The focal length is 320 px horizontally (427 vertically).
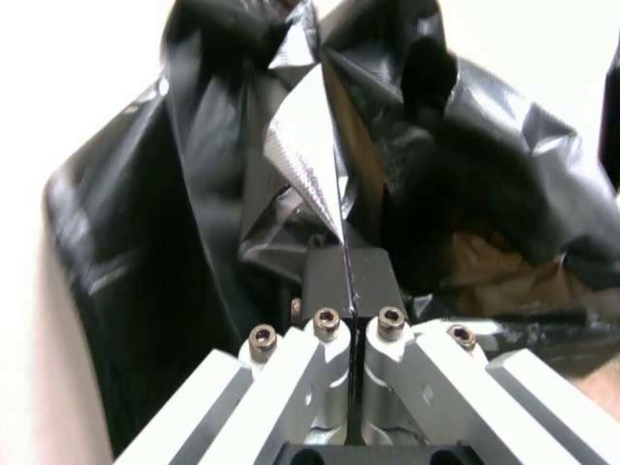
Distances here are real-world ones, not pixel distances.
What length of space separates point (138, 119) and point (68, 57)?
0.368ft

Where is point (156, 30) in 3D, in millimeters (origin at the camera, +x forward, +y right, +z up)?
(234, -115, 115)

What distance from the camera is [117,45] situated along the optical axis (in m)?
0.222

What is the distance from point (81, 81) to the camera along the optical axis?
21.3 centimetres

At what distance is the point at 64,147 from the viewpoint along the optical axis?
0.692ft

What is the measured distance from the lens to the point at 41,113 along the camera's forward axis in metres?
0.203

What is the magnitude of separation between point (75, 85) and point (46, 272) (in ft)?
0.316

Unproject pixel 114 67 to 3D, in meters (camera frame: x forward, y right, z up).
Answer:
(0.223, -0.140, 0.089)

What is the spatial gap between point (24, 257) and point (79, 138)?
0.068 meters

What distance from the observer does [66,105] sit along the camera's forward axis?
210 millimetres

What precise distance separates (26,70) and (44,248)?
0.281 ft

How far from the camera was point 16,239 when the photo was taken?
0.662 feet

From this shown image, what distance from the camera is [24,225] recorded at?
203mm

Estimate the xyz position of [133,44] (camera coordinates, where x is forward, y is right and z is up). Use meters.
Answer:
(0.227, -0.129, 0.104)

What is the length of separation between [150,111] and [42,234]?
0.416 ft

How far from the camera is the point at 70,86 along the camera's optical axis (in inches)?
8.26

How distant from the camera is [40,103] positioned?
20.2cm
